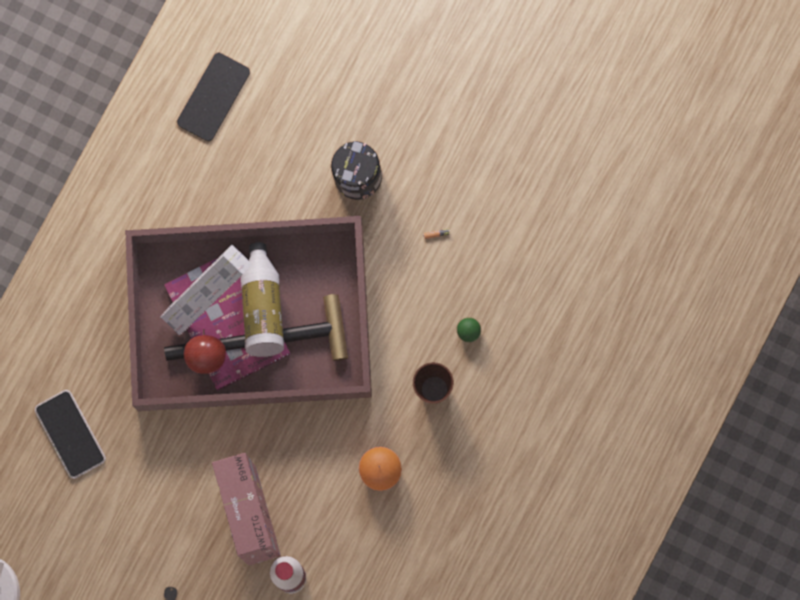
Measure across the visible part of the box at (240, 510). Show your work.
Real size: about 6.7 cm
Endpoints: (226, 515), (265, 503)
Size in the image = sqrt((265 - 226)^2 + (515 - 503)^2) = 41 px
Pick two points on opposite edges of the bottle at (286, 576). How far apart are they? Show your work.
Real size: about 5.2 cm
Endpoints: (277, 586), (299, 563)
Size in the image = sqrt((299 - 277)^2 + (586 - 563)^2) = 32 px
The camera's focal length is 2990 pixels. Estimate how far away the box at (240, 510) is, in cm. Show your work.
Distance from the camera = focal length * real size / size in the image = 2990 * 6.7 / 41 = 488.6 cm
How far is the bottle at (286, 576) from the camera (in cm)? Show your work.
Distance from the camera = focal length * real size / size in the image = 2990 * 5.2 / 32 = 485.9 cm
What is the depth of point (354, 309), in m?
5.10
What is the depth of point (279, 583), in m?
4.91
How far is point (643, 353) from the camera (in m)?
5.07
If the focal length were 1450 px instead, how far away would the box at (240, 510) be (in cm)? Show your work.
Distance from the camera = focal length * real size / size in the image = 1450 * 6.7 / 41 = 237.0 cm
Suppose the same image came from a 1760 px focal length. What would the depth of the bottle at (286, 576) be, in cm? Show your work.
Distance from the camera = focal length * real size / size in the image = 1760 * 5.2 / 32 = 286.0 cm
